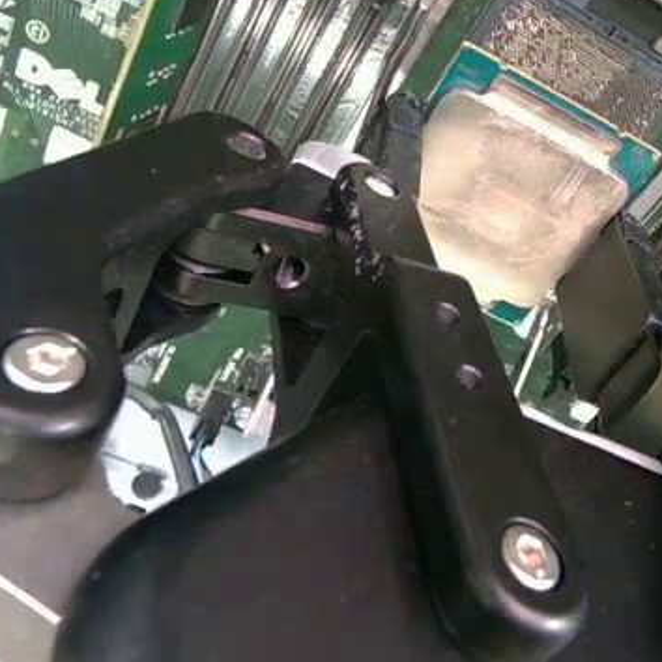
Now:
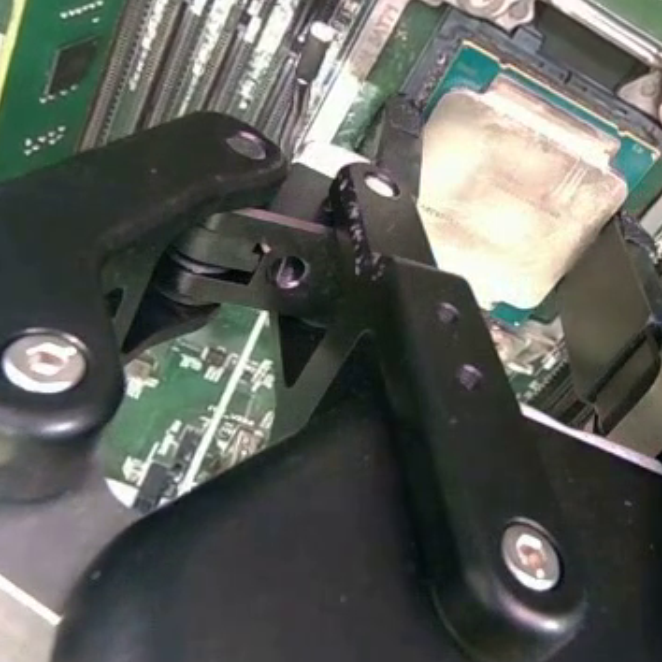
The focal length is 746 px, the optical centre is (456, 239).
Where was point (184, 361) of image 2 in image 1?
hidden
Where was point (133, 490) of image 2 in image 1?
[194, 417]
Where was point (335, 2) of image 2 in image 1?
out of view
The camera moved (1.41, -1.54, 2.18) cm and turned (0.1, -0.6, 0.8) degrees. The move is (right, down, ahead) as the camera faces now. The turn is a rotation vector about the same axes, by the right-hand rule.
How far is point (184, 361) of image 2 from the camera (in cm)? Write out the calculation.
Same point in image 1: hidden, so can't triangulate
Depth by eye ≈ 18.9 cm
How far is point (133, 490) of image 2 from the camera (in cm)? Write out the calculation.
Same point in image 1: (194, 417)
Lens distortion: small
Corrected for the turn = (194, 417) rotated by (-0.1, 0.6, -0.8) degrees = (205, 421)
Disparity in x = 205 - 133 = 72 px
Pixels from centre = 205 - 456 = -251 px
Depth = (focal length · move right - pixels from centre · move ahead) / disparity = (746 · 1.41 - (-251) · 2.18) / 72 = (1051.86 - (-547.18)) / 72 = 1599.04 / 72 = 22.2 cm
